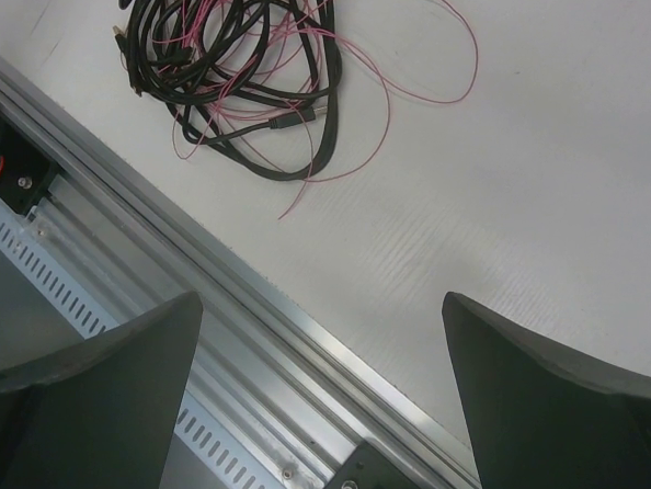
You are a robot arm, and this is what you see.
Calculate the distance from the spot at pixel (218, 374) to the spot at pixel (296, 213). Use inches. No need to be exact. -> Roughly 6 inches.
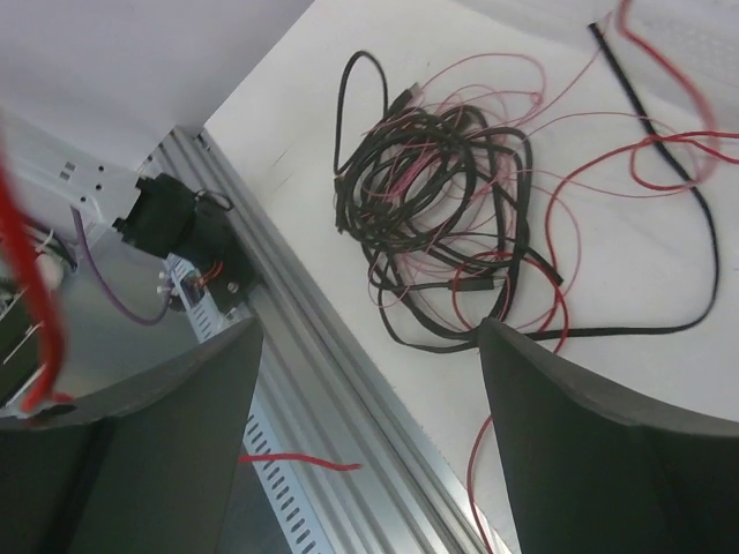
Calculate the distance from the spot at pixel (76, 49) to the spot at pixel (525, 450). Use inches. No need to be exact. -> Roughly 31 inches.
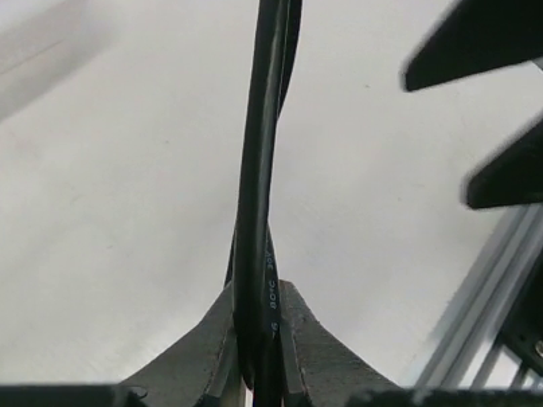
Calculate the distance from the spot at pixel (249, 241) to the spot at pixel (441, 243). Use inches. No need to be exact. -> Roughly 16 inches.
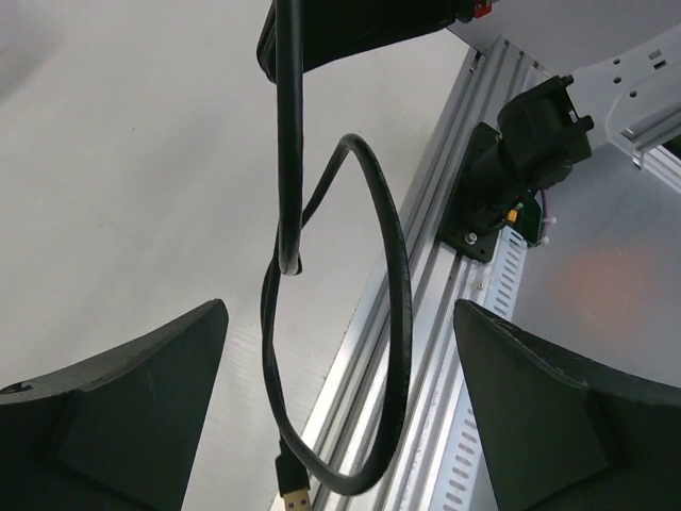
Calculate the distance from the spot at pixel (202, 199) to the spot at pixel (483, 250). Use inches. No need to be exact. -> Roughly 12 inches.
